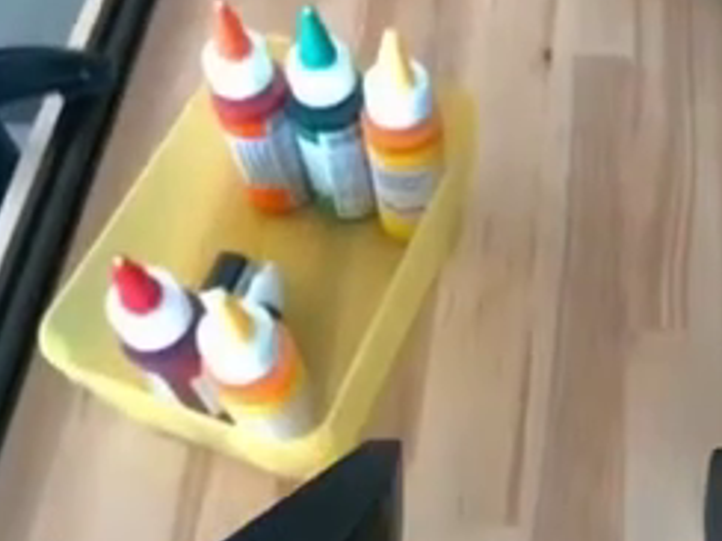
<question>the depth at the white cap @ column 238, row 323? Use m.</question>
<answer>0.33</answer>
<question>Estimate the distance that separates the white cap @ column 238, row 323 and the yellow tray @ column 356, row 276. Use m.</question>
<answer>0.13</answer>
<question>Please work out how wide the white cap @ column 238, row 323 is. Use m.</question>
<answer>0.03</answer>
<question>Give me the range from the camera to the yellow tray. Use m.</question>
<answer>0.46</answer>
